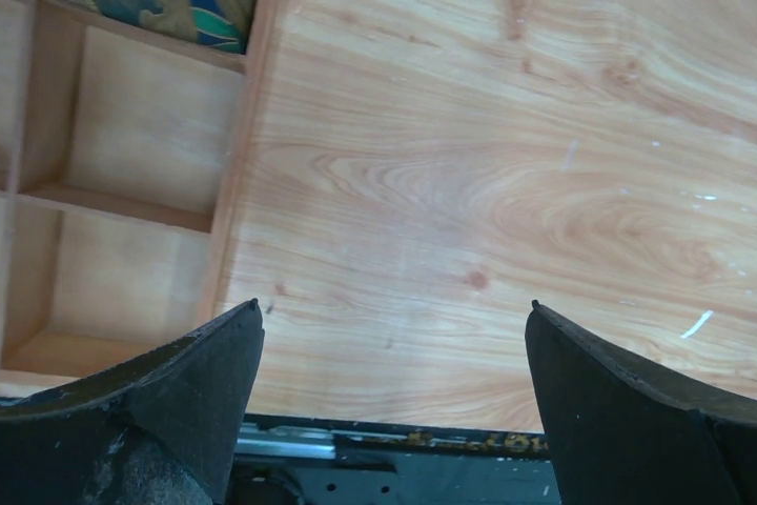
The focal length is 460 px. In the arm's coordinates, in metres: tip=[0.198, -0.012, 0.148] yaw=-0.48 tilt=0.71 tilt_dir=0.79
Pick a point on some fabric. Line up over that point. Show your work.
Fabric: at (202, 21)
Spot straight below the gripper: (337, 235)
Gap right in the picture ≈ -0.062 m
Gap up in the picture ≈ 0.101 m
Picture right, in the arm's axes = (cos(yaw), sin(yaw)) = (cos(-0.48), sin(-0.48)) = (0.887, -0.462)
Picture up, in the arm's axes = (-sin(yaw), cos(yaw)) = (0.462, 0.887)
Move = gap right × picture right + gap up × picture up = -0.062 × (0.887, -0.462) + 0.101 × (0.462, 0.887) = (-0.008, 0.118) m
Goal = tip + move = (0.198, -0.012) + (-0.008, 0.118) = (0.190, 0.106) m
Distance to move = √((-0.008)² + 0.118²) = 0.118 m
Lined up to begin with (within 0.02 m)? 0.118 ≥ 0.02, so no
